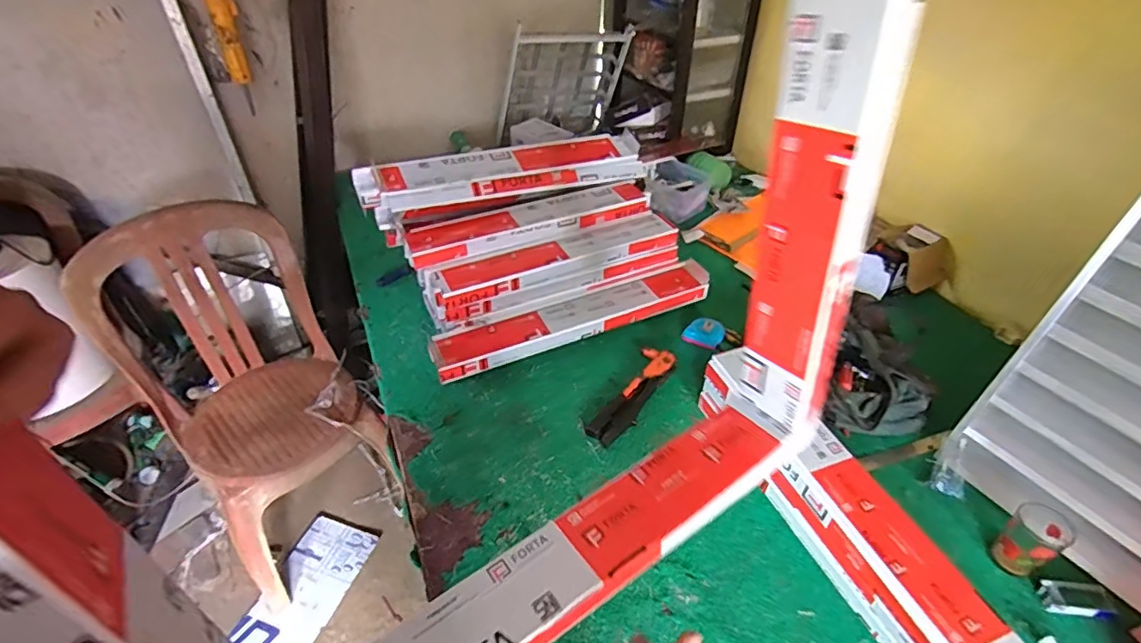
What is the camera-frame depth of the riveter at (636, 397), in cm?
102.0
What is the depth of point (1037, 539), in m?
0.756
